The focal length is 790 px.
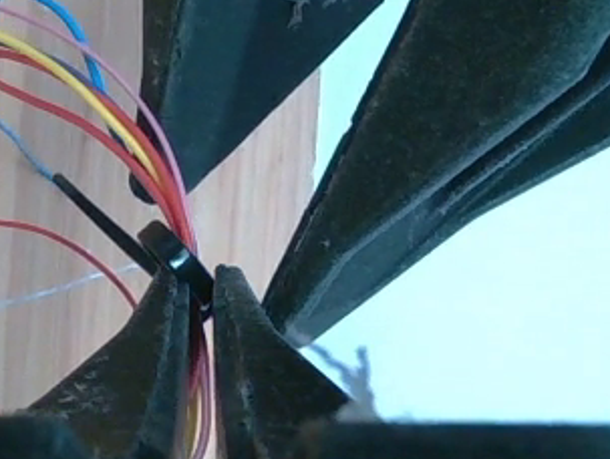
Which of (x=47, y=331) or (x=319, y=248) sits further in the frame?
(x=47, y=331)

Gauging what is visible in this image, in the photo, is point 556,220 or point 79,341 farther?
point 556,220

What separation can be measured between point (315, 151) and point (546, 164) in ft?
1.488

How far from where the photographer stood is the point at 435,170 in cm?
10.4

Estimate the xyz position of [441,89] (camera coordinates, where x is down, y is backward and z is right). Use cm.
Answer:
(-1.8, -10.0, 1.7)

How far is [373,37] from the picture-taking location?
59.7 centimetres

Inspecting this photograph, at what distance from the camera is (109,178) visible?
375 mm

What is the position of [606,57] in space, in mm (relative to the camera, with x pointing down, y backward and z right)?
(-23, -109, 40)

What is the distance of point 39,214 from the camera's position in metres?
0.333

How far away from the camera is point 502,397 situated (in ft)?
1.865

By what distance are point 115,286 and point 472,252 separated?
282 millimetres

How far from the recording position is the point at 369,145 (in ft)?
0.362

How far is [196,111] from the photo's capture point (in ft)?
0.506

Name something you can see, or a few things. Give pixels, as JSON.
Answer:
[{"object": "zip tie", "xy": [149, 240]}]

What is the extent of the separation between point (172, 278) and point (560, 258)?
1.512ft

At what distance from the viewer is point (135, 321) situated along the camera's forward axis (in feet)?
0.365

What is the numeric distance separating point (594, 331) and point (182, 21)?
46.8 centimetres

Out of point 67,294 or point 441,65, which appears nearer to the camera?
point 441,65
